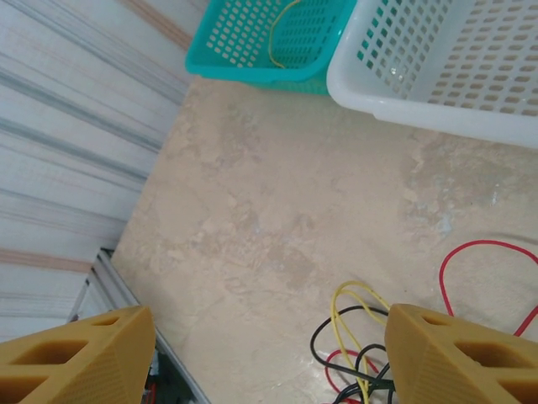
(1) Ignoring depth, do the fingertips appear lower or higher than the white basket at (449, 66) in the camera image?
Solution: Lower
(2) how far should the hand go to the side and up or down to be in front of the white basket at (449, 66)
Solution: Right by 6.8 inches, up by 1.7 inches
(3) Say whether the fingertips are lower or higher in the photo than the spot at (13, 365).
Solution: Higher
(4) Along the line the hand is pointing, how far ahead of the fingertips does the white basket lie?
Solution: Approx. 10.9 inches
